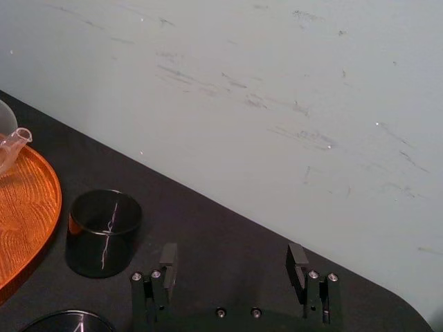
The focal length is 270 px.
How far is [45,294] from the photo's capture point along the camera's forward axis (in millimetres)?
228

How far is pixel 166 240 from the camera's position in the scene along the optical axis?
328 millimetres

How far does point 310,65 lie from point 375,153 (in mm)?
141

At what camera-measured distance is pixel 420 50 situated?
301 mm

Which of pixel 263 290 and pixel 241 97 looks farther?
pixel 241 97

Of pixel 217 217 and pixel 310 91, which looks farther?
pixel 217 217

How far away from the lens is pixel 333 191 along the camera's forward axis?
38.3 centimetres

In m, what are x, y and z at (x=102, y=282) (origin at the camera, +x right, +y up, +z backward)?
(-0.113, -0.106, -0.255)

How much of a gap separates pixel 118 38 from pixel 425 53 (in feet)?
1.323

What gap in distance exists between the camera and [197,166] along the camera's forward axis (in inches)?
17.19

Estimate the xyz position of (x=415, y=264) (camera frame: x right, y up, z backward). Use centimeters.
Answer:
(27.3, -13.4, -38.2)

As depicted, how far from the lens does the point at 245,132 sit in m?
0.393

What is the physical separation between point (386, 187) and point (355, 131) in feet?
0.286

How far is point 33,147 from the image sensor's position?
39.7cm

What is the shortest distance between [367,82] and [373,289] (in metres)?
0.286

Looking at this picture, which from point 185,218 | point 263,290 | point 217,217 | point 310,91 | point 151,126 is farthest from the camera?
point 151,126

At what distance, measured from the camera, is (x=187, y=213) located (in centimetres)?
38.7

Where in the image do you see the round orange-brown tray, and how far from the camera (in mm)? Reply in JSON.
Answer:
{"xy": [29, 208], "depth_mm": 293}
